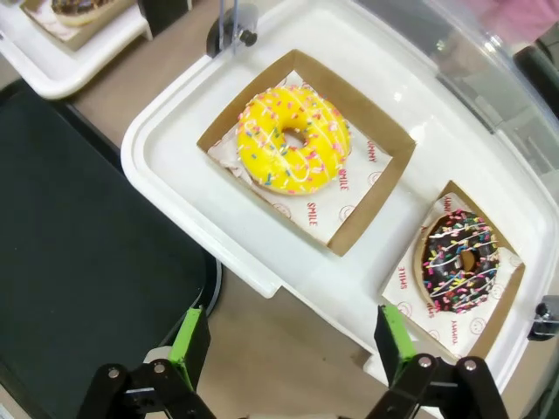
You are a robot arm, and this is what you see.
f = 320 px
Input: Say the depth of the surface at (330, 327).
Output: 25.8 cm
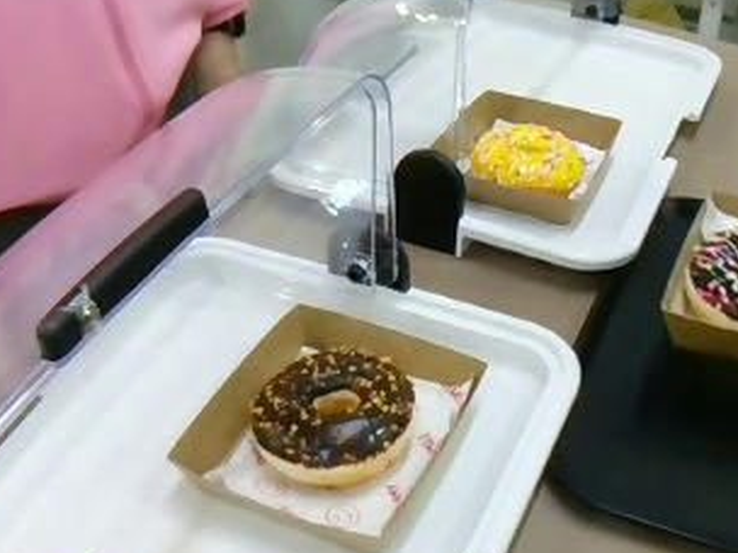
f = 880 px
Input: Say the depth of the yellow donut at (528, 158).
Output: 69.3 cm
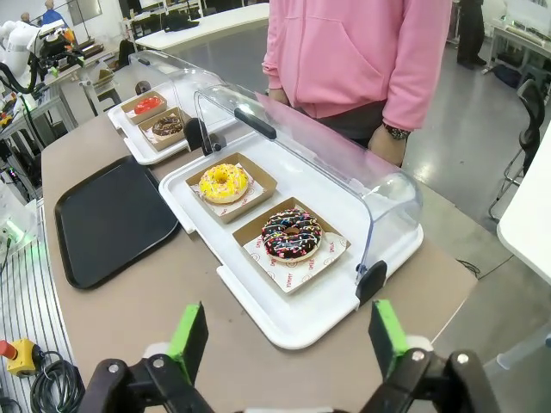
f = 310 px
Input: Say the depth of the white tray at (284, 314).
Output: 42.6 cm
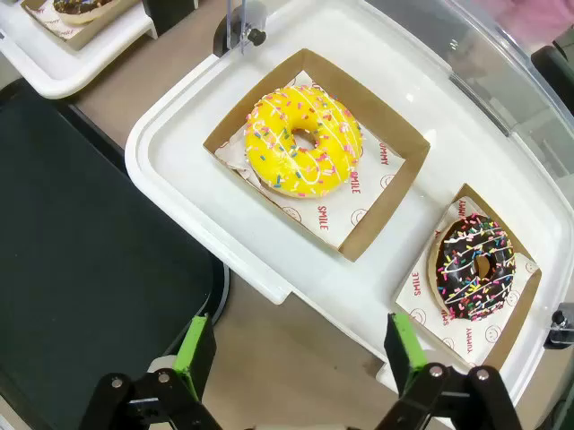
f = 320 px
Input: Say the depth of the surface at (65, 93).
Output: 23.1 cm
